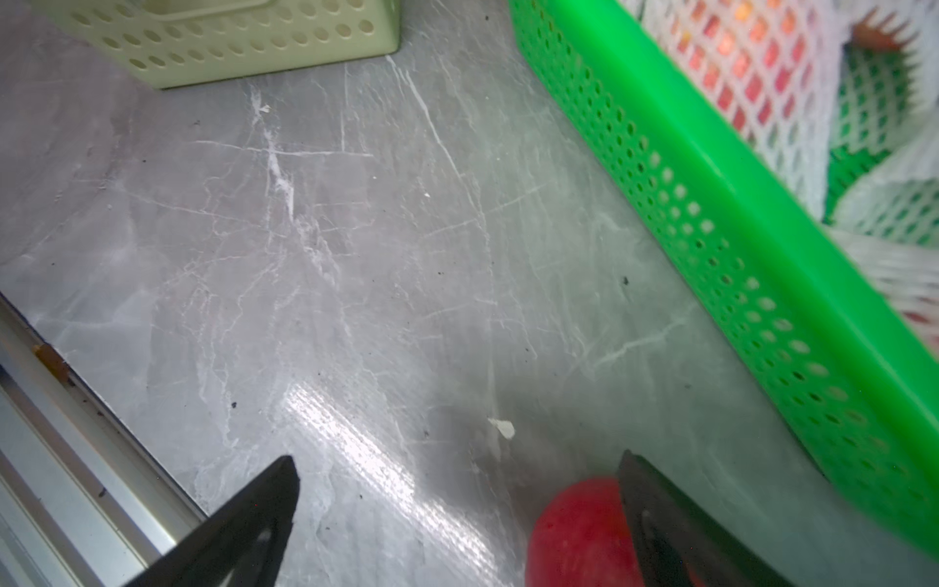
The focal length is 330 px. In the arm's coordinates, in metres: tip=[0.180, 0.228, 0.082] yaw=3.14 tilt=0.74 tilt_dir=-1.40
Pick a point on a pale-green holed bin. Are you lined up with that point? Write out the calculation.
Pale-green holed bin: at (174, 41)
Spot straight below the gripper: (483, 436)
Offset right in the picture ≈ -0.188 m
Offset up in the picture ≈ 0.214 m
Picture right, in the arm's axes = (cos(yaw), sin(yaw)) = (cos(3.14), sin(3.14)) = (-1.000, 0.002)
Picture up, in the arm's axes = (-sin(yaw), cos(yaw)) = (-0.002, -1.000)
Move = offset right · picture right + offset up · picture up = -0.188 · (-1.000, 0.002) + 0.214 · (-0.002, -1.000) = (0.188, -0.214) m
Target = tip + move = (0.180, 0.228) + (0.188, -0.214) = (0.368, 0.014) m
Distance to move = √(0.188² + (-0.214)²) = 0.285 m
Lined up (within 0.02 m)? 0.285 ≥ 0.02, so no
